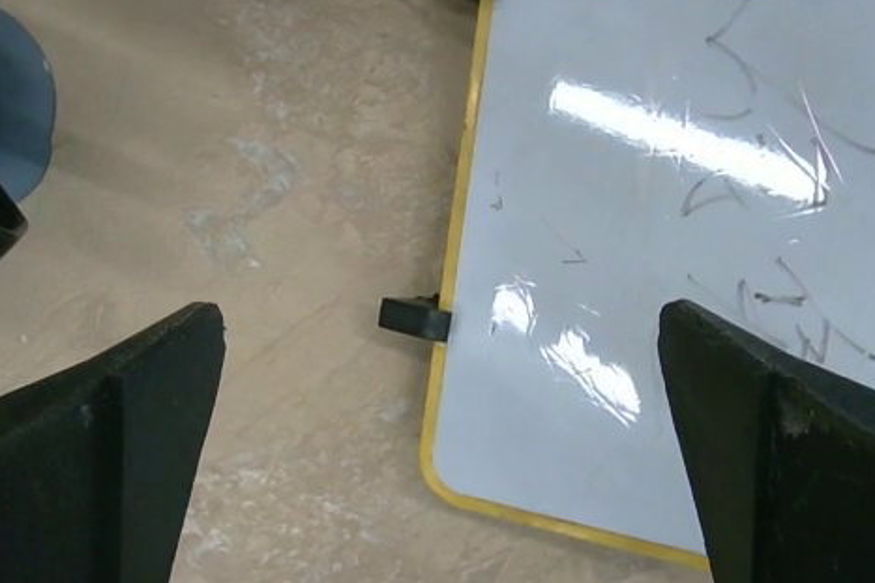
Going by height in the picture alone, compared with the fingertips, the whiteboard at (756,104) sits higher.
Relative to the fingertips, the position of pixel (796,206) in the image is higher.
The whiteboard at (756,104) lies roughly 7.4 inches from the fingertips.
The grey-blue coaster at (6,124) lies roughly 8.9 inches from the fingertips.
